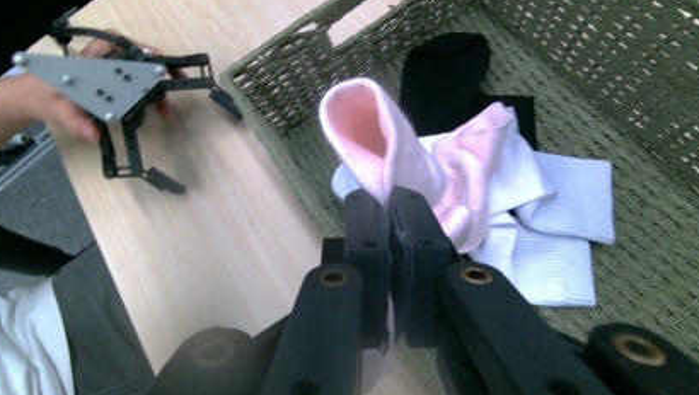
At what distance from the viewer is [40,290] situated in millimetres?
473

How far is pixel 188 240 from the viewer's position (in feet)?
1.215

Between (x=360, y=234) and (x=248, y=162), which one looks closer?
(x=360, y=234)

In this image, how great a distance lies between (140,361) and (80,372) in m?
0.064

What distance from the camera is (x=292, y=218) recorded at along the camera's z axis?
353 millimetres

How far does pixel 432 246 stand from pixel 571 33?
1.022 feet

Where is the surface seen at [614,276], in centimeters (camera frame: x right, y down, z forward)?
(20.4, 6.1, 28.4)

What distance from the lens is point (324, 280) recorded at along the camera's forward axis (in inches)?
2.87

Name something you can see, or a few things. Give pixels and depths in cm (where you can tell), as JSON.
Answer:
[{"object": "black sock", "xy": [445, 68], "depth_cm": 34.3}, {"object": "white sock", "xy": [560, 213], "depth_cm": 28.7}, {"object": "pink sock", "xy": [372, 137]}]

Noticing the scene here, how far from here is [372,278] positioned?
0.080 metres

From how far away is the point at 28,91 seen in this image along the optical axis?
0.342 metres

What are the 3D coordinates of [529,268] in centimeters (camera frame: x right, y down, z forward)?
(13.8, 5.4, 28.3)

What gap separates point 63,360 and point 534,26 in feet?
1.977

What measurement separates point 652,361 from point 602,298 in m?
0.279

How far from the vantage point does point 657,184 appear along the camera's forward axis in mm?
295

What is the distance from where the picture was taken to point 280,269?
0.343 metres

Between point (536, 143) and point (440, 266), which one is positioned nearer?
point (440, 266)

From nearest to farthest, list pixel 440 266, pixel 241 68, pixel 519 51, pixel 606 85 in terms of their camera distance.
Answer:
pixel 440 266, pixel 241 68, pixel 606 85, pixel 519 51
